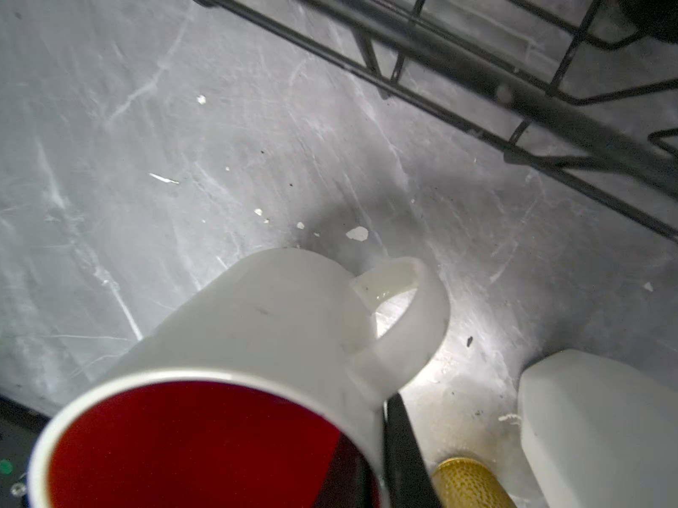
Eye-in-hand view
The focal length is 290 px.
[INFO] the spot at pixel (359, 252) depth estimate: 17.6 centimeters.
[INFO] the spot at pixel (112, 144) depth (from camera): 19.4 centimeters.
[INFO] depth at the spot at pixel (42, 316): 22.3 centimeters.
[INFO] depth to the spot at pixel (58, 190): 20.5 centimeters.
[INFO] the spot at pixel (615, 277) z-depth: 15.1 centimeters.
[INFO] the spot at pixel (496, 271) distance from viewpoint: 16.3 centimeters.
